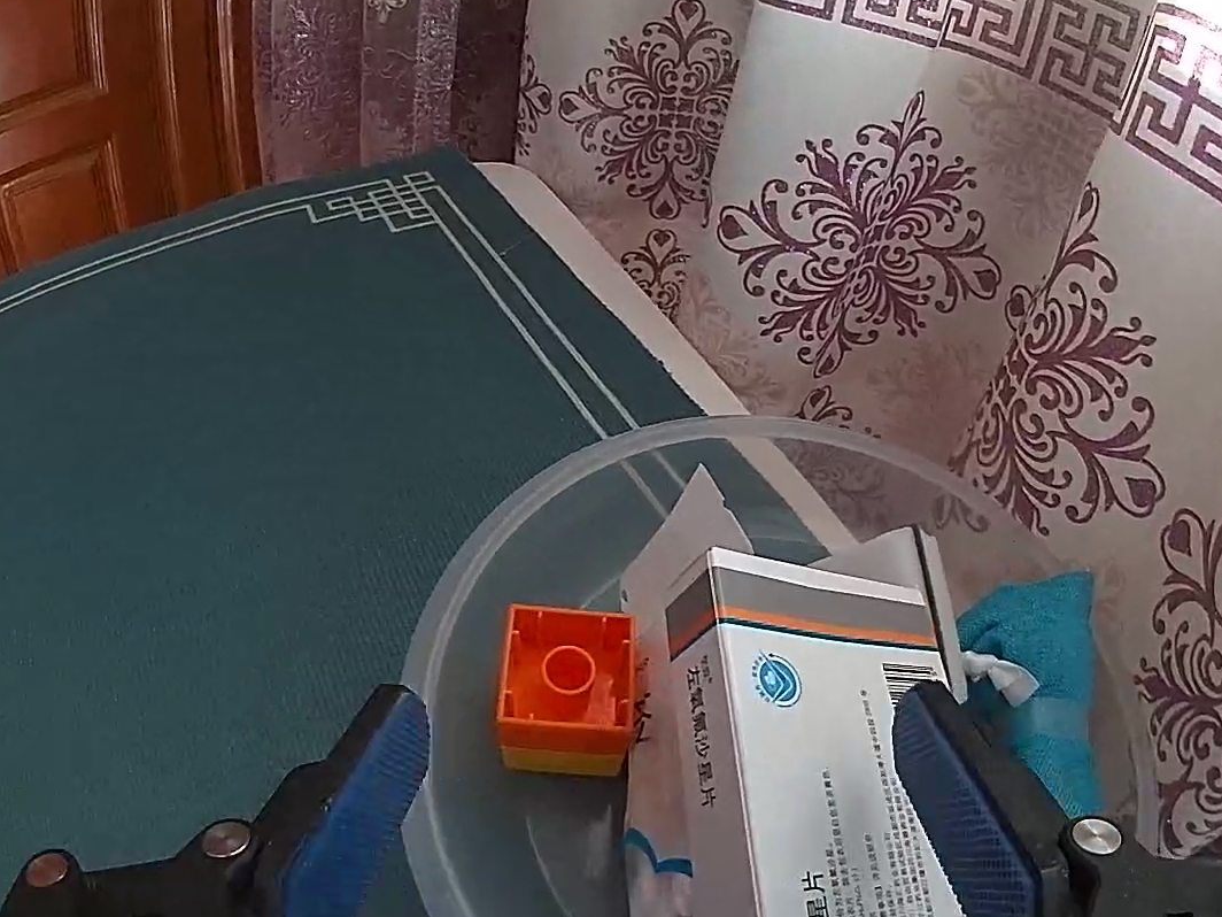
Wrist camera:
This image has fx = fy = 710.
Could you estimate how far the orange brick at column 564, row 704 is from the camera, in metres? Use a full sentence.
Along the camera's viewing axis, the orange brick at column 564, row 704 is 0.158 m out.
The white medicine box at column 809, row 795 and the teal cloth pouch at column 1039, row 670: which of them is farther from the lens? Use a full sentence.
Of the white medicine box at column 809, row 795 and the teal cloth pouch at column 1039, row 670, the camera is farther from the teal cloth pouch.
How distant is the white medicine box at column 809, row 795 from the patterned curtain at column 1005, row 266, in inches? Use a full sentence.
The distance from the patterned curtain at column 1005, row 266 to the white medicine box at column 809, row 795 is 10.0 in.
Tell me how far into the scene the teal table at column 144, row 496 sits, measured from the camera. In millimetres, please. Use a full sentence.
The range from the camera to the teal table at column 144, row 496 is 215 mm.
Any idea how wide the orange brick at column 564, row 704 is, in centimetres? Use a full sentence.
A gripper closing on the orange brick at column 564, row 704 needs an opening of about 3.2 cm.
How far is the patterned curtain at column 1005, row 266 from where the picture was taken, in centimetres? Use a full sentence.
From the viewpoint of this photo, the patterned curtain at column 1005, row 266 is 27.6 cm away.
